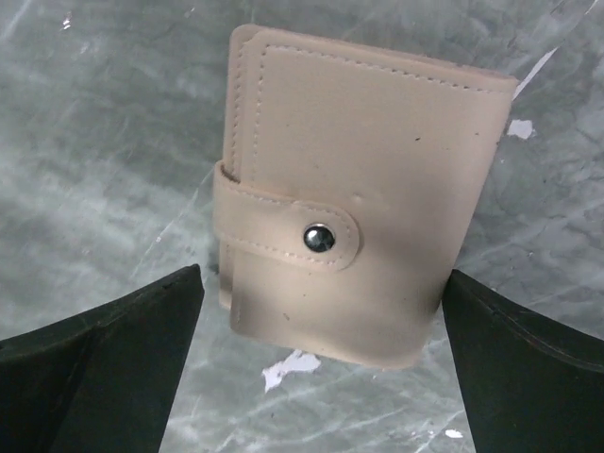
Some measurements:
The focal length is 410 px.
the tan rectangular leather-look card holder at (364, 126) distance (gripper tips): 6.2 cm
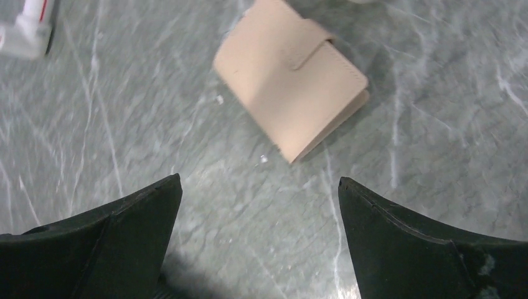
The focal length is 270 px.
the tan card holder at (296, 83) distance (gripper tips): 7.6 cm
